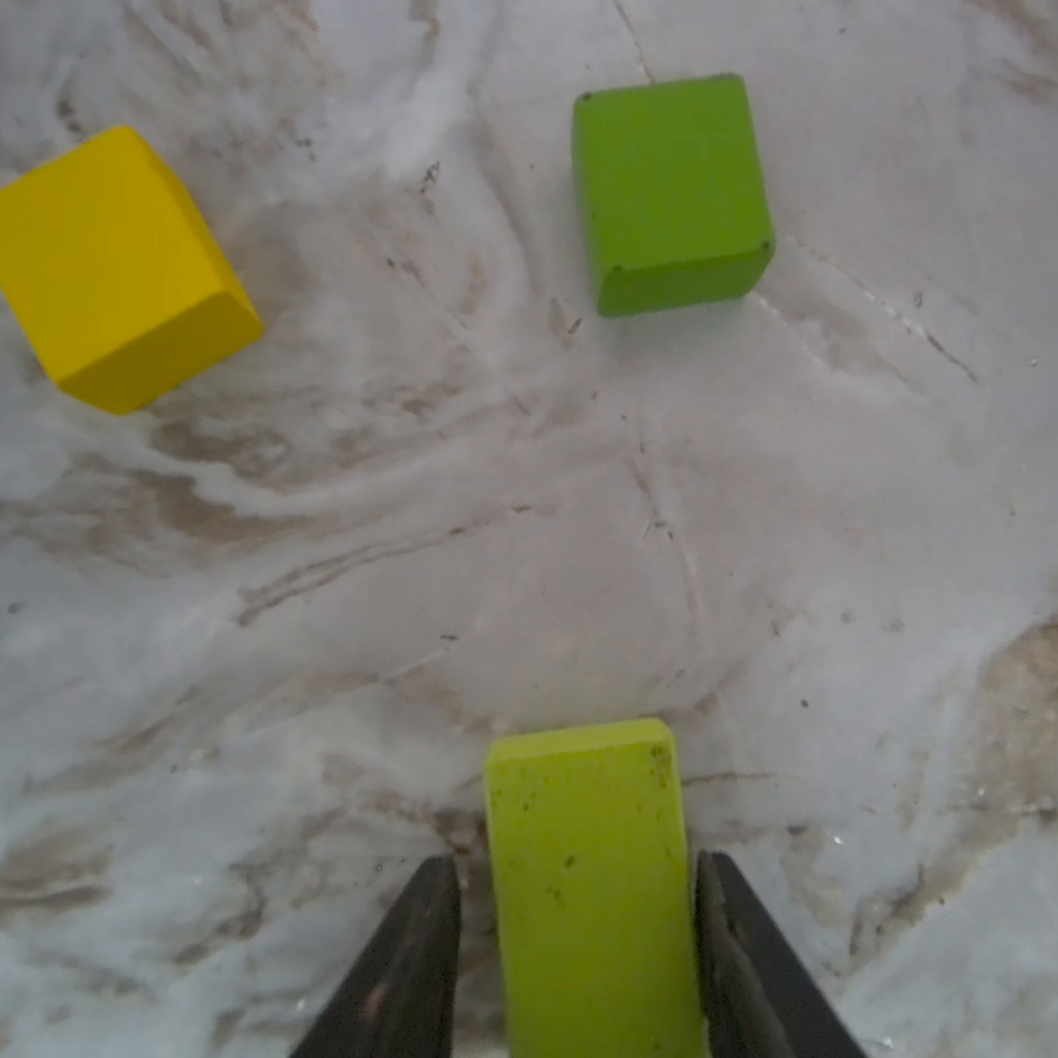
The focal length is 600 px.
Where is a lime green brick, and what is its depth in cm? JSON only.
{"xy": [584, 787], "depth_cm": 8.9}
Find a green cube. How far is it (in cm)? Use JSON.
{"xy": [678, 229], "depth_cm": 9.8}
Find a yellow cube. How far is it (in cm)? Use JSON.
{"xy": [96, 244], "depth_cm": 9.2}
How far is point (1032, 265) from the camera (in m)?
0.12
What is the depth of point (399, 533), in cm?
10.7
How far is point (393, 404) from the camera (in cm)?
10.8
